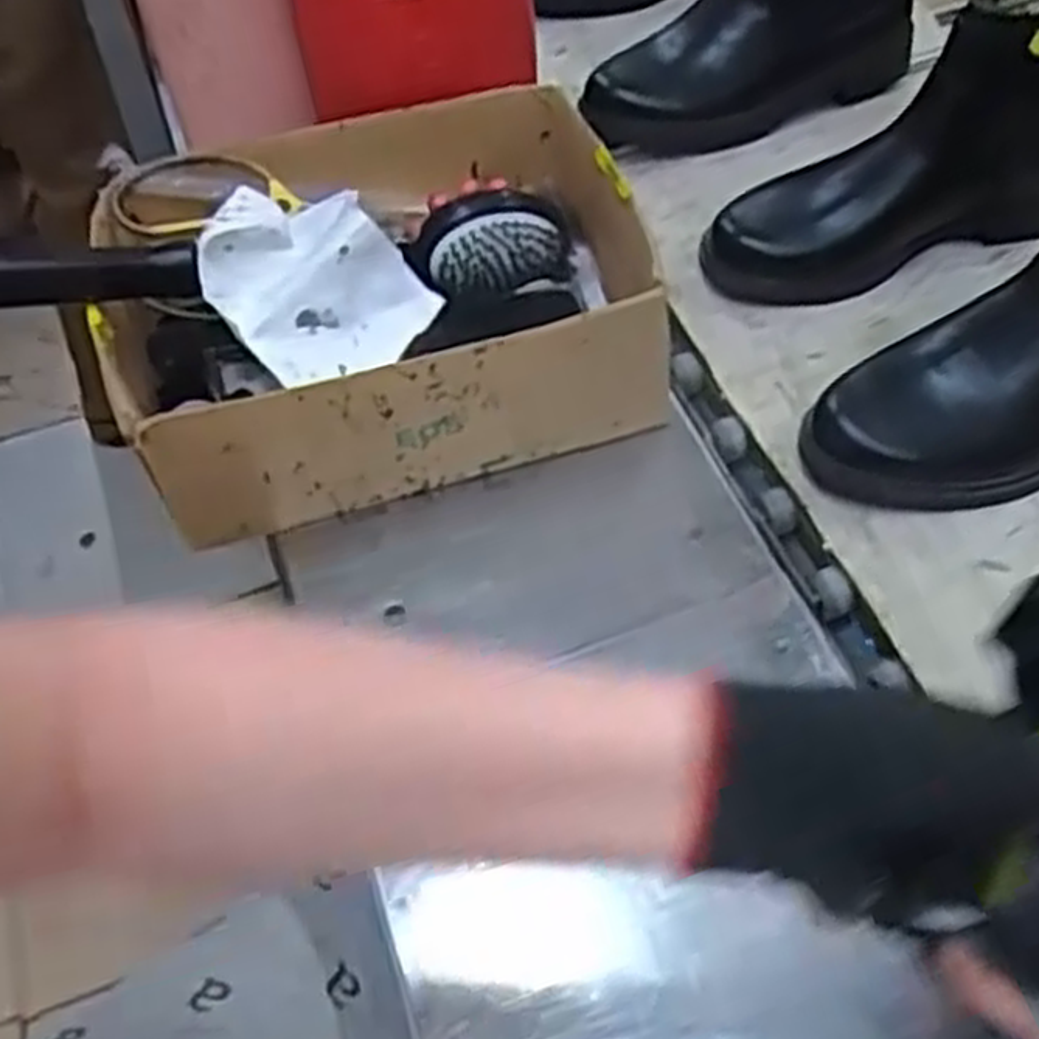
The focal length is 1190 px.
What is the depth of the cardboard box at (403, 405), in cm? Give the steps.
Opposite edges: (103, 387), (649, 237)
Physical span ≈ 31.1 cm
Span in the image = √((649 − 103)² + (387 − 237)²) = 566 px
Distance = focal length × physical span / span in the image = 1190 × 31.1 / 566 = 65.4 cm
